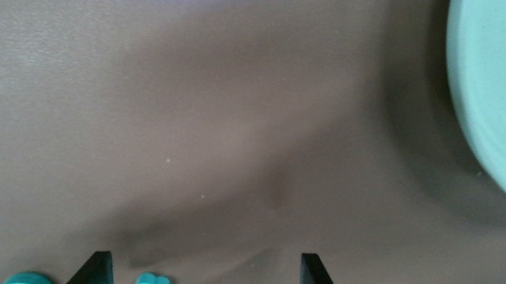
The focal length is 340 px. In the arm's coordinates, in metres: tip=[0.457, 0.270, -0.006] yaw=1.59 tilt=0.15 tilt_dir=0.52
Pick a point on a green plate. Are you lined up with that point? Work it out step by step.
Green plate: at (482, 61)
Spot straight below the gripper: (209, 259)
Error right in the picture ≈ 0.118 m
Error up in the picture ≈ 0.096 m
Picture right, in the arm's axes = (cos(yaw), sin(yaw)) = (cos(1.59), sin(1.59)) = (-0.019, 1.000)
Picture up, in the arm's axes = (-sin(yaw), cos(yaw)) = (-1.000, -0.019)
Move = error right * picture right + error up * picture up = 0.118 * (-0.019, 1.000) + 0.096 * (-1.000, -0.019) = (-0.098, 0.116) m
Target = tip + move = (0.457, 0.270) + (-0.098, 0.116) = (0.359, 0.386) m
Distance to move = sqrt((-0.098)^2 + 0.116^2) = 0.152 m
Lined up (within 0.02 m)? 0.152 >= 0.02, so no
